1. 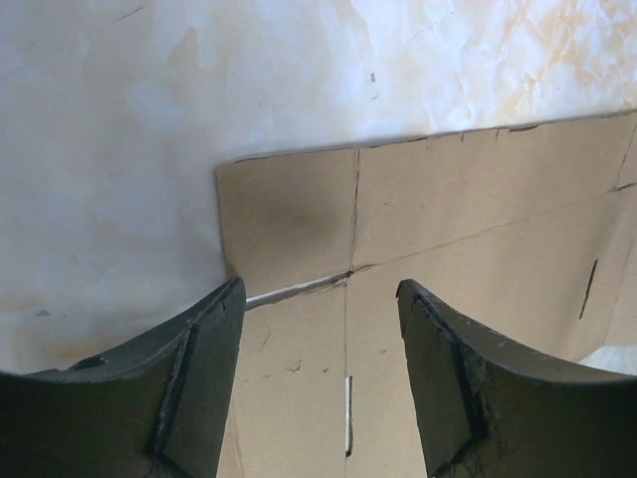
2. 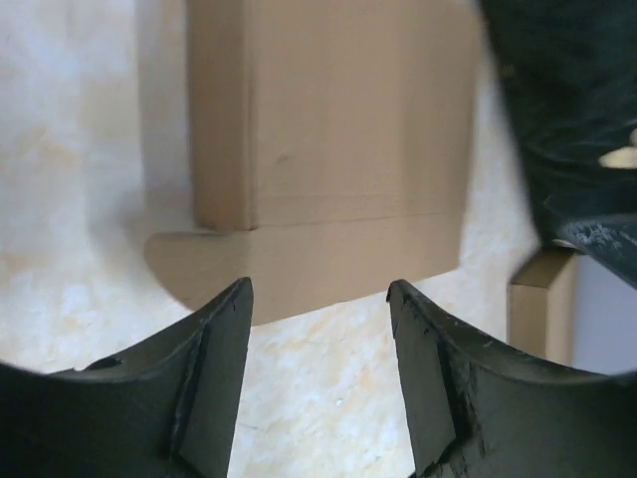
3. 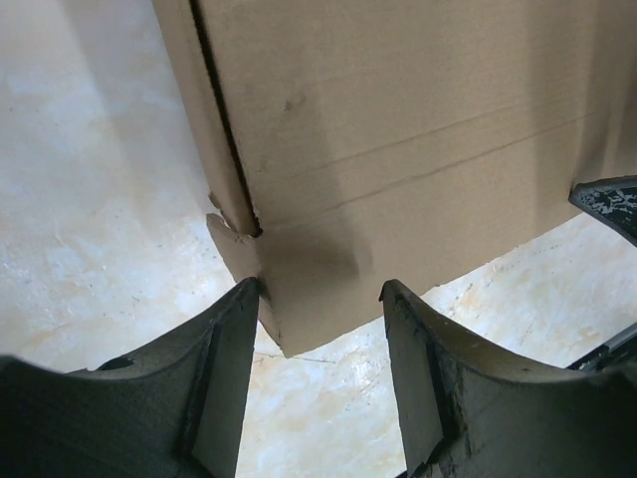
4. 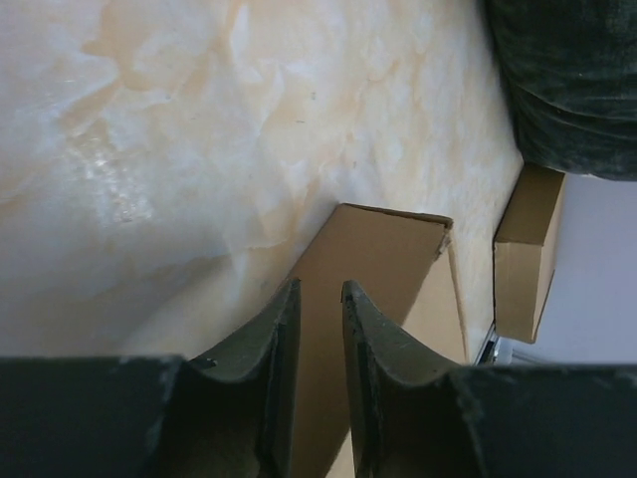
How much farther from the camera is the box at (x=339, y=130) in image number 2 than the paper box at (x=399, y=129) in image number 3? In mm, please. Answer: 104
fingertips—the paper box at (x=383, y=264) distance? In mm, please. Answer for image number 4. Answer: 34
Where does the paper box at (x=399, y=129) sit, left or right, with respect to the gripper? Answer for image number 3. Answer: right
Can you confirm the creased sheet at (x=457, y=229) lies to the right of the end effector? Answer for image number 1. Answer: yes
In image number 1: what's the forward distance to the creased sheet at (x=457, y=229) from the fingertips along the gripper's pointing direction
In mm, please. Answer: 63
